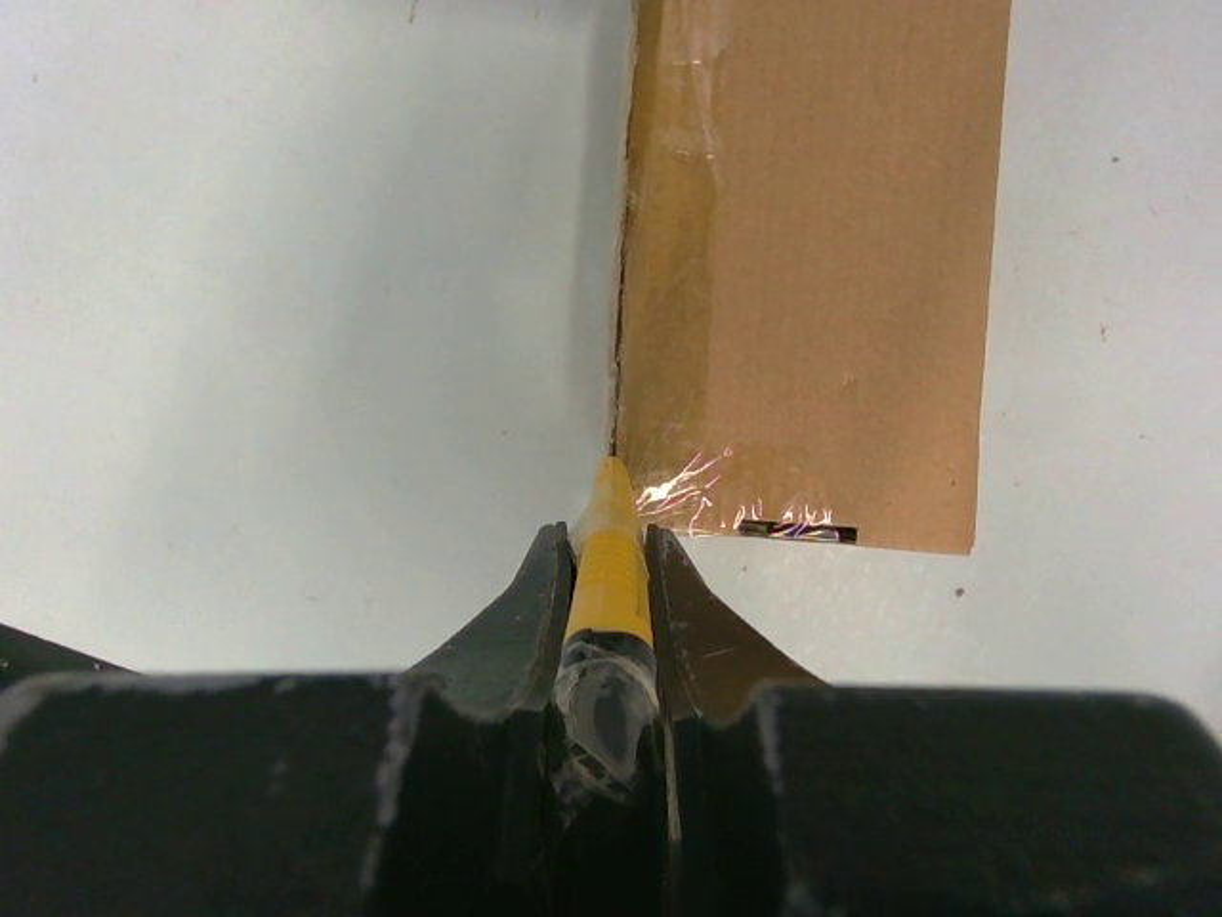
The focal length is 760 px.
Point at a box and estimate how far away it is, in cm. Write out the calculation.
Pixel: (820, 268)
Edges: (625, 253), (989, 277)
Size in the image = √((989 − 625)² + (277 − 253)²) = 365 px
Physical size ≈ 9.6 cm
Depth = focal length × physical size / size in the image = 760 × 9.6 / 365 = 20.0 cm
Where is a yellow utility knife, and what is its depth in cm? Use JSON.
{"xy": [611, 545], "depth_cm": 12.2}
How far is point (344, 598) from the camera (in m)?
0.255
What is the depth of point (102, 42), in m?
0.253
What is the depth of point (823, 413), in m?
0.197
